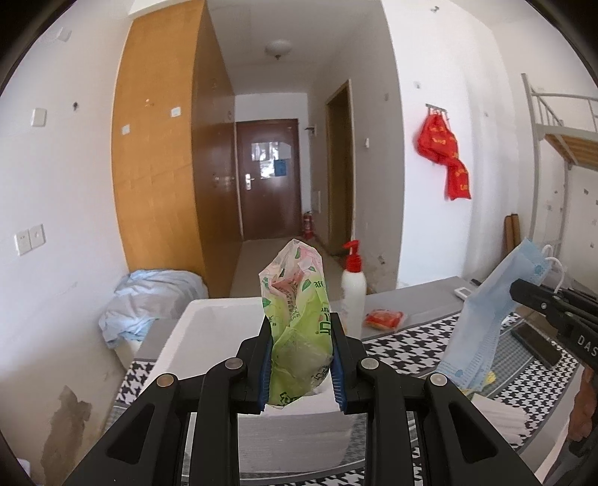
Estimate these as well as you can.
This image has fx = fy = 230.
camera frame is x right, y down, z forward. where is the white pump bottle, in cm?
(8.9, 4.7, 38.0)
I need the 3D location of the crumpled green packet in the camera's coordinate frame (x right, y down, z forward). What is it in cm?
(-0.1, 2.7, 9.3)
